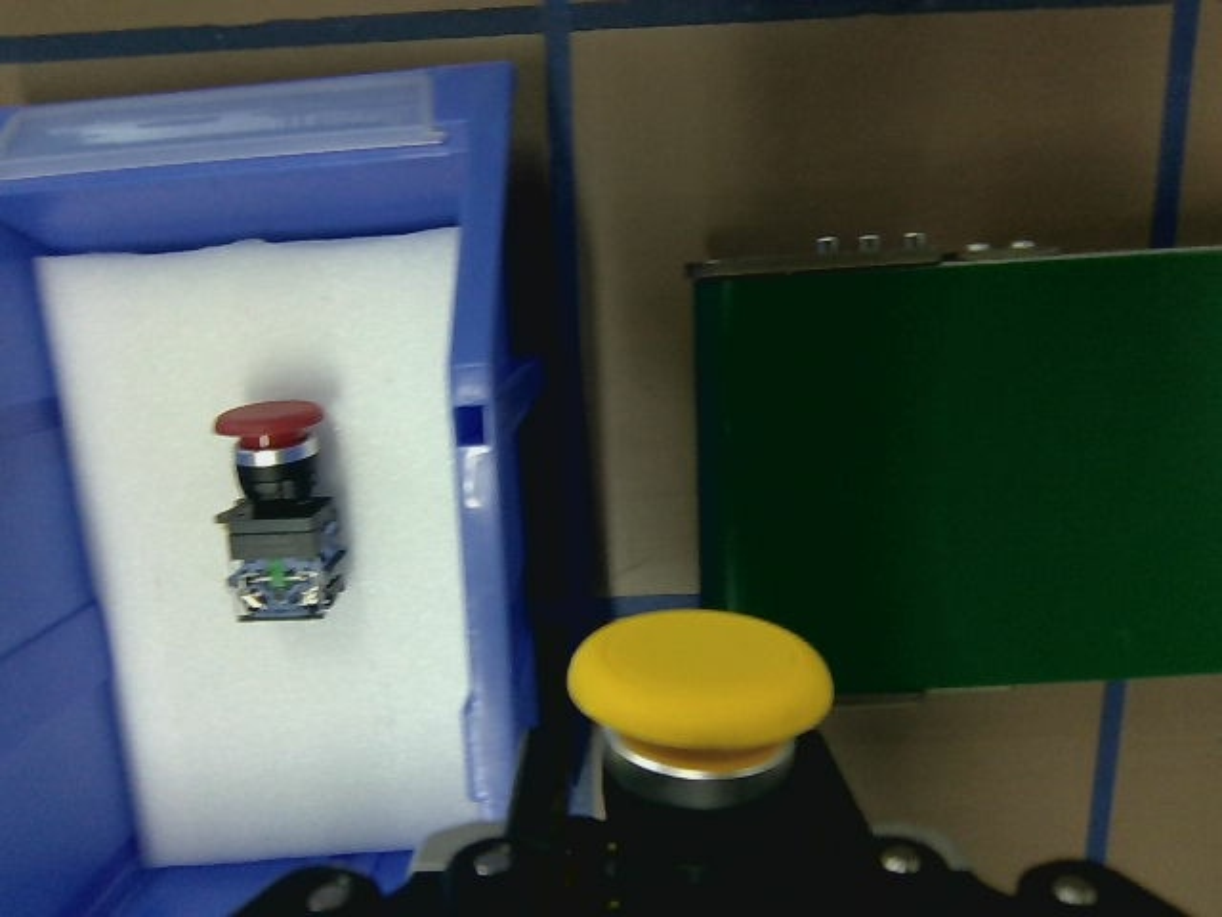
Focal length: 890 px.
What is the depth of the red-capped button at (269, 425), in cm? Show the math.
Actual size ≈ 1.7 cm
Edges: (267, 401), (271, 447)
Apparent size = √((271 - 267)² + (447 - 401)²) = 46 px
Depth = focal length · actual size / apparent size = 890 · 1.7 / 46 = 32.9 cm
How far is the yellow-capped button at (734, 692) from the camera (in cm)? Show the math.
Actual size ≈ 4.3 cm
Edges: (567, 675), (832, 702)
Apparent size = √((832 - 567)² + (702 - 675)²) = 266 px
Depth = focal length · actual size / apparent size = 890 · 4.3 / 266 = 14.4 cm
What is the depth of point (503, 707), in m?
0.25
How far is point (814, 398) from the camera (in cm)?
30.1
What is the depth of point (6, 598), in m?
0.31
